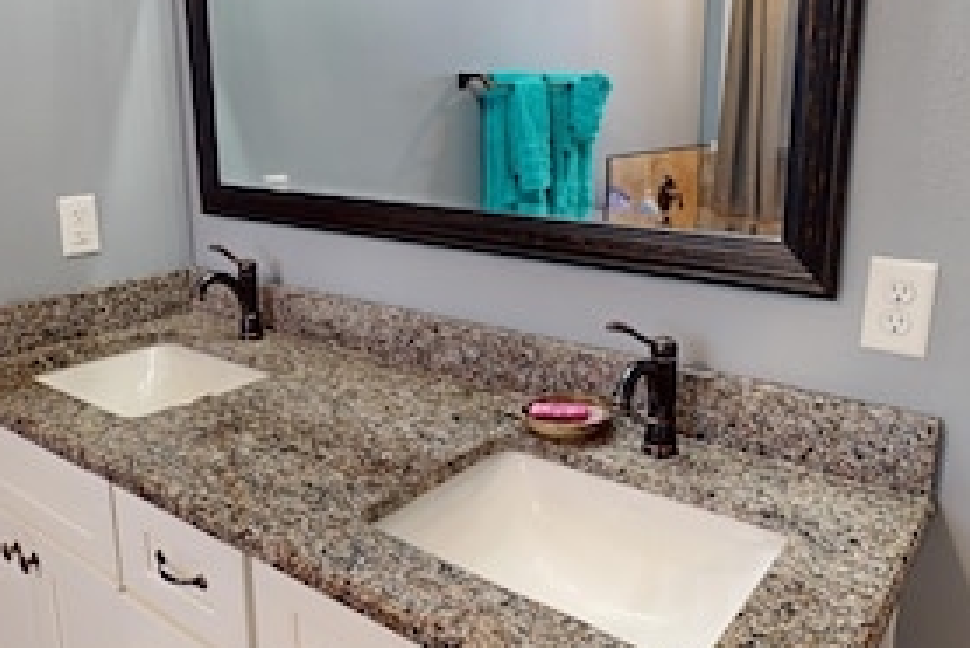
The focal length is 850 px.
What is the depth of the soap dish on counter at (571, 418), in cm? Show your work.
Edges: (520, 417), (612, 422)
Actual span ≈ 13.4 cm
Span in pixels = √((612 − 520)² + (422 − 417)²) = 92 px
Depth = focal length × actual span ÷ span in pixels = 850 × 13.4 ÷ 92 = 123.8 cm
